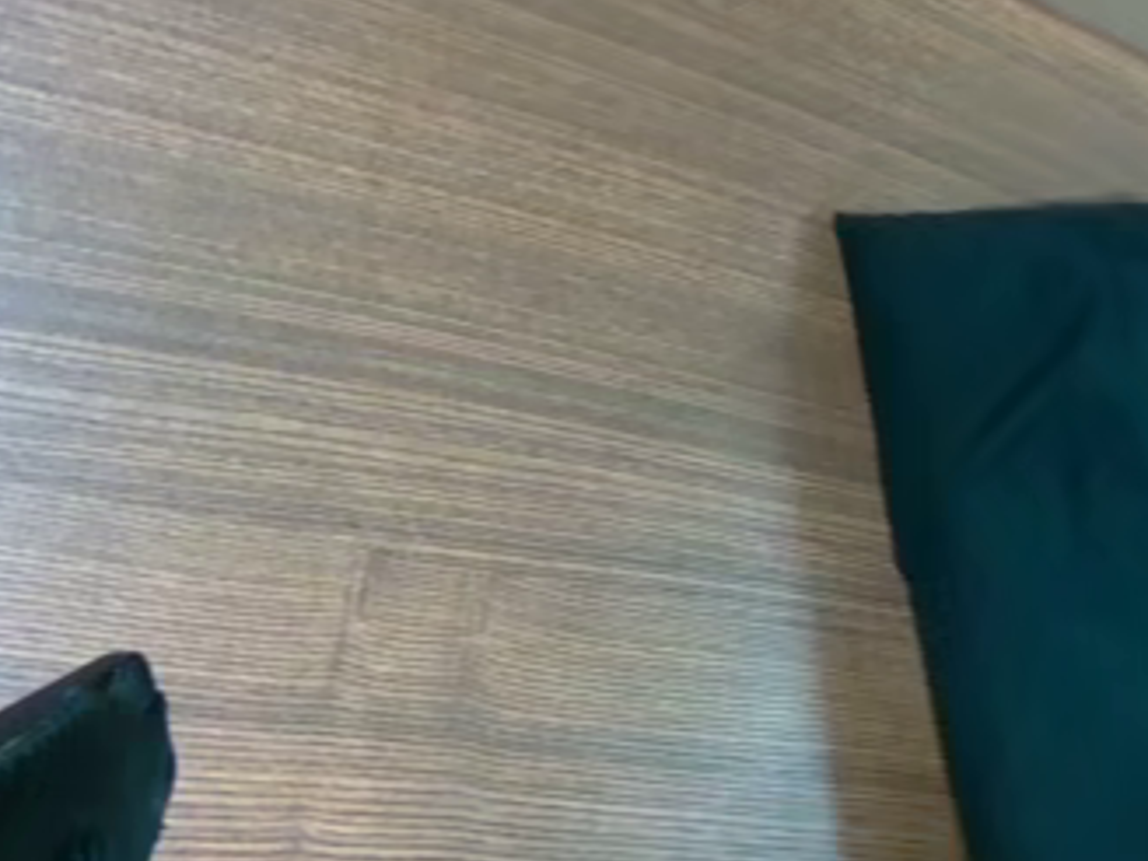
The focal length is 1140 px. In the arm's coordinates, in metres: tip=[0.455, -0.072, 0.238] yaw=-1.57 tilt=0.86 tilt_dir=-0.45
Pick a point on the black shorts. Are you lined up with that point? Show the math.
Black shorts: at (1142, 519)
Going straight down, the gripper lands at: (306, 668)
Gap right in the picture ≈ 0.286 m
Gap up in the picture ≈ 0.053 m
Picture right, in the arm's axes = (cos(yaw), sin(yaw)) = (cos(-1.57), sin(-1.57)) = (0.001, -1.000)
Picture up, in the arm's axes = (-sin(yaw), cos(yaw)) = (1.000, 0.001)
Move = gap right · picture right + gap up · picture up = 0.286 · (0.001, -1.000) + 0.053 · (1.000, 0.001) = (0.053, -0.286) m
New position = tip + move = (0.455, -0.072) + (0.053, -0.286) = (0.508, -0.358) m
Distance to move = √(0.053² + (-0.286)²) = 0.291 m
Lined up (within 0.02 m)? 0.291 ≥ 0.02, so no
